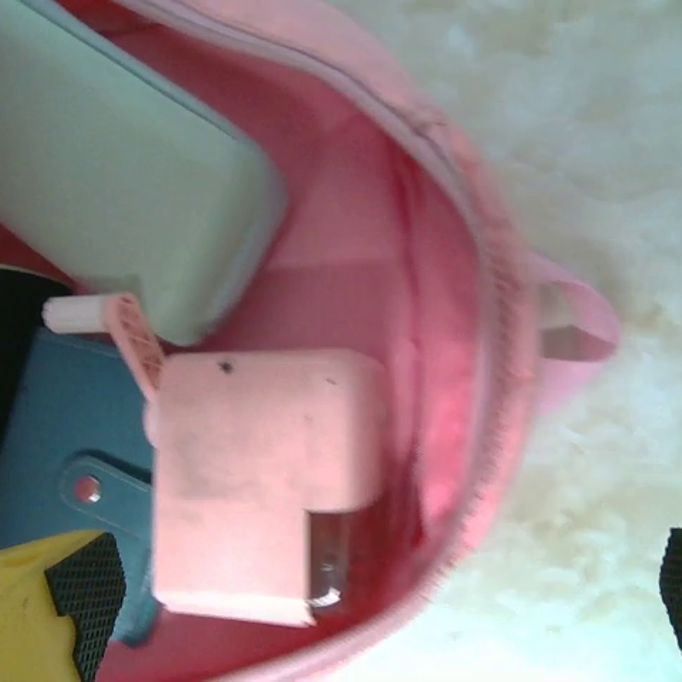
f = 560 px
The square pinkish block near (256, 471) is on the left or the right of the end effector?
Left, I think.
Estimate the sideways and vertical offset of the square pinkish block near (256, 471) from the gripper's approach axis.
Move the gripper 3.8 cm to the left and 2.9 cm down.
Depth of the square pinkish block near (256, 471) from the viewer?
Around 15.9 cm.
